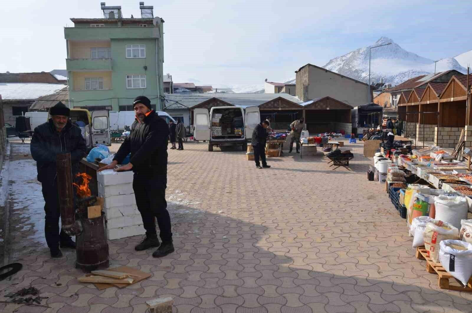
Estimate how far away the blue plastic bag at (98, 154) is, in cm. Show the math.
Endpoints: (86, 159), (108, 148)
True size ≈ 42.1 cm
Apparent size = √((108 − 86)² + (159 − 148)²) = 25 px
Focal length ≈ 380 px
Distance from the camera = focal length × true size / apparent size = 380 × 42.1 / 25 = 639.9 cm
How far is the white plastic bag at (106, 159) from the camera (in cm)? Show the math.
Endpoints: (101, 163), (113, 154)
True size ≈ 24.4 cm
Apparent size = √((113 − 101)² + (163 − 154)²) = 15 px
Distance from the camera = focal length × true size / apparent size = 380 × 24.4 / 15 = 618.1 cm
